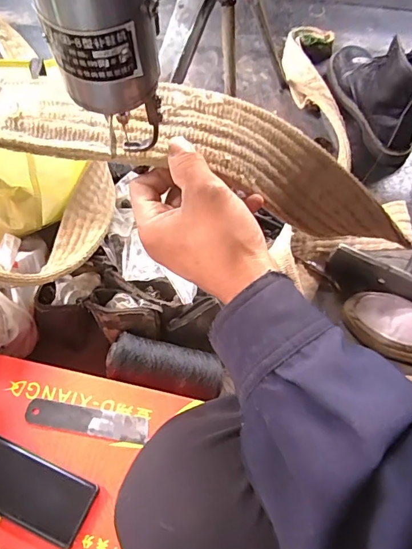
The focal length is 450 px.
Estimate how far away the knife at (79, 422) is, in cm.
57.9
